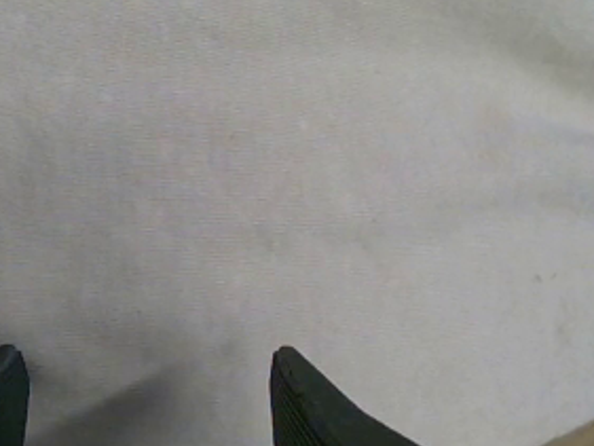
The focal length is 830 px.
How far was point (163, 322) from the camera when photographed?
0.543 feet

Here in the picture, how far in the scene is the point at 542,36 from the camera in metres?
0.23

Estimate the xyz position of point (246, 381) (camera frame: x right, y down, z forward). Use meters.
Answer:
(-0.011, 0.034, 0.175)

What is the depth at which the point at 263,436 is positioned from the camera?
0.18 metres

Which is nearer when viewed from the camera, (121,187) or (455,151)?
(121,187)

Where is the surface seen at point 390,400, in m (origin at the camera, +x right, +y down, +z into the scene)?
(0.021, 0.041, 0.195)

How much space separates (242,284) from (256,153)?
0.094 feet

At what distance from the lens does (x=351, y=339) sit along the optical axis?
191mm

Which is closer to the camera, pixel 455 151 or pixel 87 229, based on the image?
pixel 87 229

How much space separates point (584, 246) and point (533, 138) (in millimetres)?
33

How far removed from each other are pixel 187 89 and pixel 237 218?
0.03 metres

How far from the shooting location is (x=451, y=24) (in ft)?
0.70

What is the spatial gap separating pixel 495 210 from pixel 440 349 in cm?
3.9

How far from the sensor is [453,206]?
0.21 m

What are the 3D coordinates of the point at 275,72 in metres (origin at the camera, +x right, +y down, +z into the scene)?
(-0.005, -0.033, 0.185)

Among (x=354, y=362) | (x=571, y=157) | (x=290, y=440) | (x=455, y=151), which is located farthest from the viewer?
(x=571, y=157)

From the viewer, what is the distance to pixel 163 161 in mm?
168

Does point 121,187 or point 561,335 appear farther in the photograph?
point 561,335

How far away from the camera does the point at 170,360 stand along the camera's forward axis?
166mm

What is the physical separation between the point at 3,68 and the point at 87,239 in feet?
0.12

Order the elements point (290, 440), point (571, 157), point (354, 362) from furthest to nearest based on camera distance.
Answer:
1. point (571, 157)
2. point (354, 362)
3. point (290, 440)

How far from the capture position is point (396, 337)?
0.649 feet
